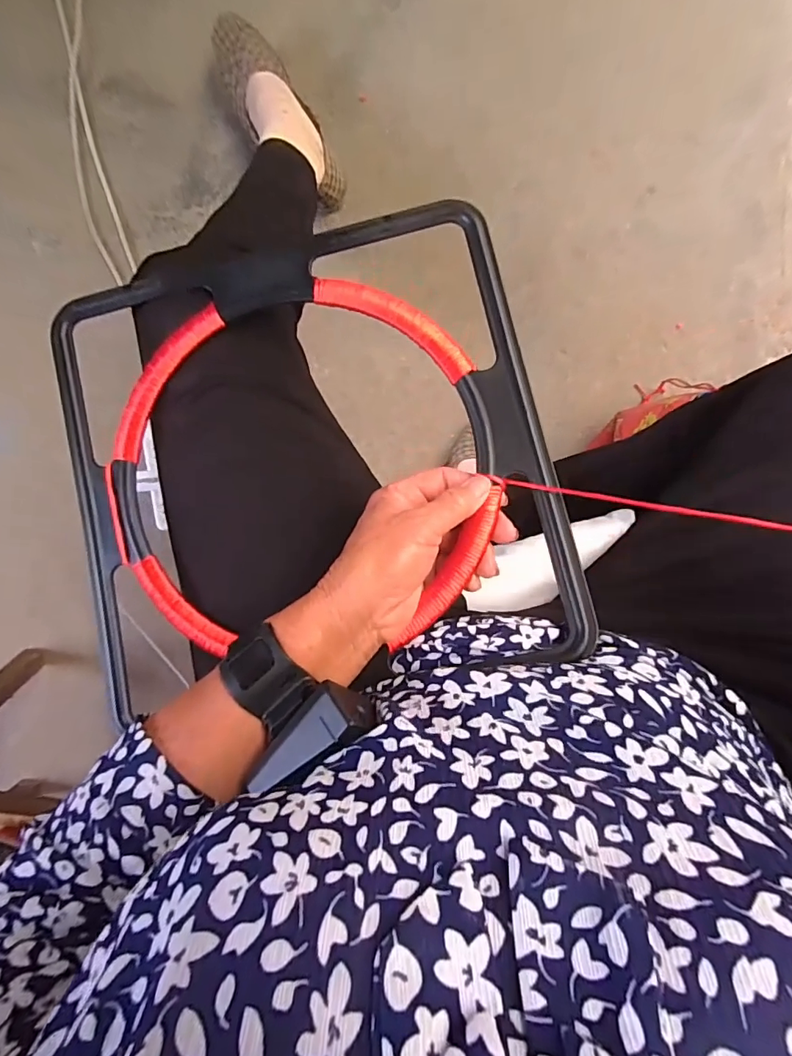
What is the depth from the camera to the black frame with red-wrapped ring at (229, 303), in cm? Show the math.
Opposite edges: (77, 506), (541, 426)
True span across the view ≈ 32.5 cm
Span in the image = sqrt((541 - 77)^2 + (506 - 426)^2) = 471 px
Focal length ≈ 480 px
Distance = focal length * true span / span in the image = 480 * 32.5 / 471 = 33.1 cm
